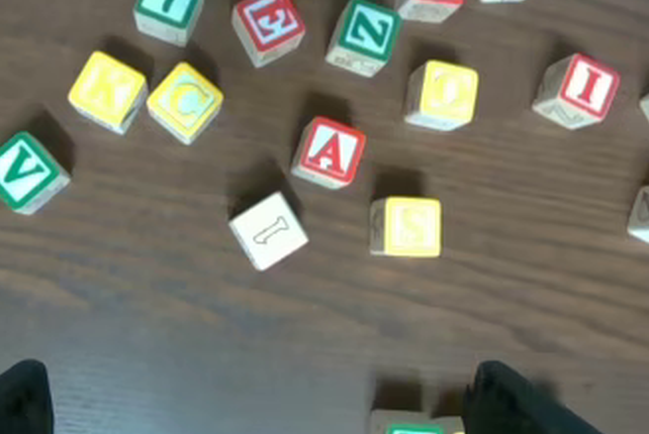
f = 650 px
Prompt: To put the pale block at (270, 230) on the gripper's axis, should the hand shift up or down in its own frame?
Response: down

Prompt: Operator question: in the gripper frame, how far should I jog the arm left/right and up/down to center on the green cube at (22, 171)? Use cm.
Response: 11.6 cm left, then 7.0 cm down

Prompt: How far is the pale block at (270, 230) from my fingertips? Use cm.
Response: about 23.6 cm

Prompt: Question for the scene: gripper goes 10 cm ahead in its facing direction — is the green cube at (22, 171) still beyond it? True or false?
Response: true

